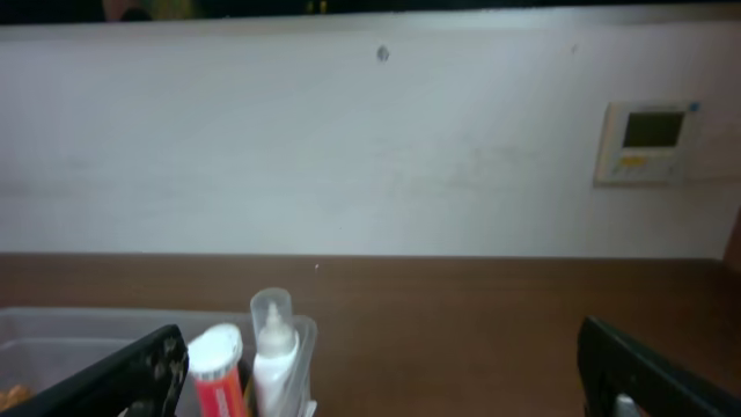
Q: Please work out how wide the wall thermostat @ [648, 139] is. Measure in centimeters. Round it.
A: 13 cm
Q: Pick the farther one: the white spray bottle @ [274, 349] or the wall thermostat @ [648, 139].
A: the wall thermostat
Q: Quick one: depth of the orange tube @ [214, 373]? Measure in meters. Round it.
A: 0.23 m
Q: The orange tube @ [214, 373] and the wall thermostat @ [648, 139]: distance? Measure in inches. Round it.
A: 26 in
